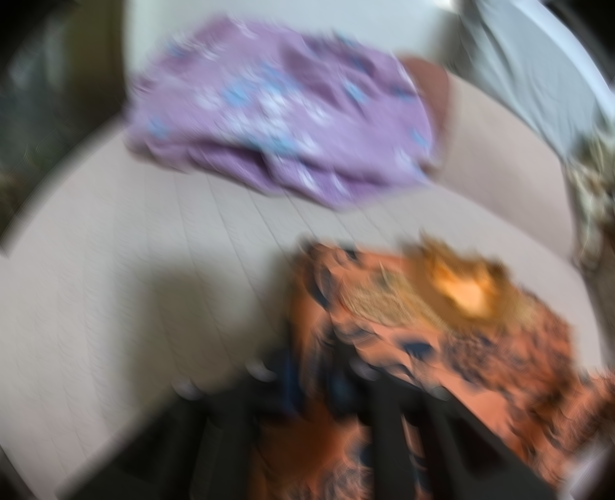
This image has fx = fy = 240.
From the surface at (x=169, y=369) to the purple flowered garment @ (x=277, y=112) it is 22.5 centimetres.
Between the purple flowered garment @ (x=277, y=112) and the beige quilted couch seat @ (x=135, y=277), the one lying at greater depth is the purple flowered garment.
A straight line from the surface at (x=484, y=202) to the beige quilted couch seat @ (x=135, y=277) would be 51.6 centimetres long.
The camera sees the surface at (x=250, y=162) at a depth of 20.7 centimetres.
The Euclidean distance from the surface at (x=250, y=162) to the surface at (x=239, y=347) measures 16.6 centimetres.
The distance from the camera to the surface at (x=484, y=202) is 34.0 centimetres.
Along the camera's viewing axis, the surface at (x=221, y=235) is 18.0 centimetres out.
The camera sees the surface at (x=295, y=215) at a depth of 20.7 centimetres.
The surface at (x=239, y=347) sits 13.3 centimetres from the camera.
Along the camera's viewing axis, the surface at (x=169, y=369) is 11.5 centimetres out.
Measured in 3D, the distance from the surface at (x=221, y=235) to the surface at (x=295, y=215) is 6.7 centimetres.
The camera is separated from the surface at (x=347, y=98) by 22.2 centimetres.
